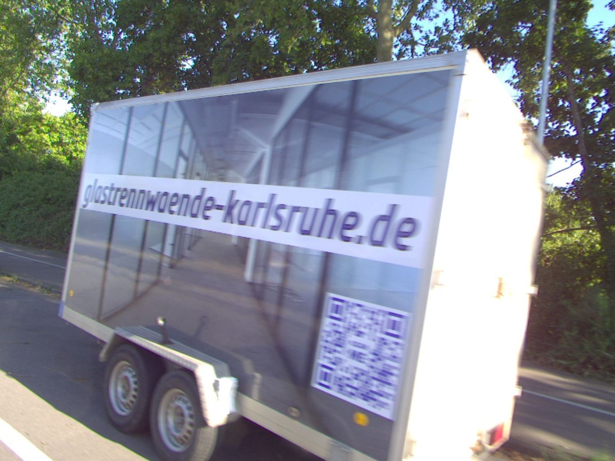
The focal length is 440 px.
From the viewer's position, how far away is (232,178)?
3174mm

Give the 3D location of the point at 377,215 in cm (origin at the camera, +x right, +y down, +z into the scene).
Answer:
(38, -8, 238)

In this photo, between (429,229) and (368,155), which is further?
(368,155)

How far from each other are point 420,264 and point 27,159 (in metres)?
28.9

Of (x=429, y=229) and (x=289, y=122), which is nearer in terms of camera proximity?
(x=429, y=229)

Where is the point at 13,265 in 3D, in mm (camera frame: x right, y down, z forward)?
(-8241, 968, 13073)

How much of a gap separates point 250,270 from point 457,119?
5.13ft

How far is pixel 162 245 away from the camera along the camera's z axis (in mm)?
3582

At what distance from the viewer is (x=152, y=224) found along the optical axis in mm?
3771

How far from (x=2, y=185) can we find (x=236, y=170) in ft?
84.7

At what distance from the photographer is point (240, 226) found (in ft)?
9.97

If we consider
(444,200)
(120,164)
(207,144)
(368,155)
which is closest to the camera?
(444,200)

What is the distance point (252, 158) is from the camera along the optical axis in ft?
10.1

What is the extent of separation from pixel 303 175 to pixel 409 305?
1.03m

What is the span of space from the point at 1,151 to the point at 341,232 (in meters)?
29.1

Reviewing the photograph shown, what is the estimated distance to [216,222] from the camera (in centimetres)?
322

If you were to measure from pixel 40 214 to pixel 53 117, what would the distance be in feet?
64.2

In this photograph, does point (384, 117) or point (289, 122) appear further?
point (289, 122)

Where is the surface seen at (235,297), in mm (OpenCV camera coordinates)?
(-482, 435, 2994)

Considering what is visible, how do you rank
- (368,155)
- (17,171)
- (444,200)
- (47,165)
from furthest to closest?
(47,165) > (17,171) > (368,155) > (444,200)

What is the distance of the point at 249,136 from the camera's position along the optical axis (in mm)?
3116

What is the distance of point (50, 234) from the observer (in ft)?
59.2

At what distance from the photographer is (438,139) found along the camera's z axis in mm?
2195
